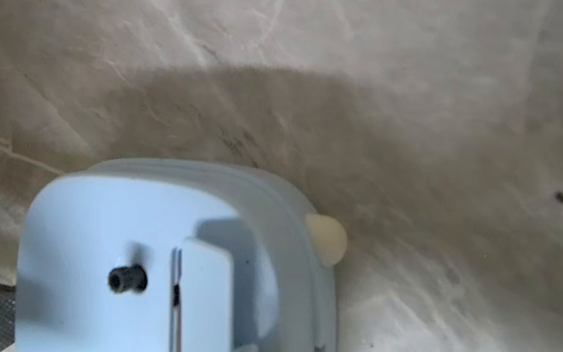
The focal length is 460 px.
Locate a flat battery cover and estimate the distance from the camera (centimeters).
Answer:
[204, 295], 10.5 centimeters

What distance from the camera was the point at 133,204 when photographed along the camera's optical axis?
0.384 feet

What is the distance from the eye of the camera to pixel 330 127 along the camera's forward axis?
137 millimetres

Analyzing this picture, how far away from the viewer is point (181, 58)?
0.508 feet

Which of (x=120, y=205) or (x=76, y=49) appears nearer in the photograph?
(x=120, y=205)

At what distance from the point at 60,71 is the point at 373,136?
0.126 metres

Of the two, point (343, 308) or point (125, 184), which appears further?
point (343, 308)

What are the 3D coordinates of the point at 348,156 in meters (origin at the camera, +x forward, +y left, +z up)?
(0.136, -0.019, 0.006)

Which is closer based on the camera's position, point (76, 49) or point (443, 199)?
point (443, 199)

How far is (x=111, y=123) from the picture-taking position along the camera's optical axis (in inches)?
6.63

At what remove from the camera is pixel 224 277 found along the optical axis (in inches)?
4.01

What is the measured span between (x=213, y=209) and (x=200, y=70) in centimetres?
6.1

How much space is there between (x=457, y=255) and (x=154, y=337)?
0.261 ft

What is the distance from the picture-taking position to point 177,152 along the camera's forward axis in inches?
6.23

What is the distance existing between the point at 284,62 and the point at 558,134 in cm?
7.2

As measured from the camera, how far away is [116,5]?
16.4cm

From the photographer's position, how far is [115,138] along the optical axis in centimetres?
16.8

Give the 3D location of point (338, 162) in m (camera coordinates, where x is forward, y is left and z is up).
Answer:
(0.137, -0.016, 0.004)
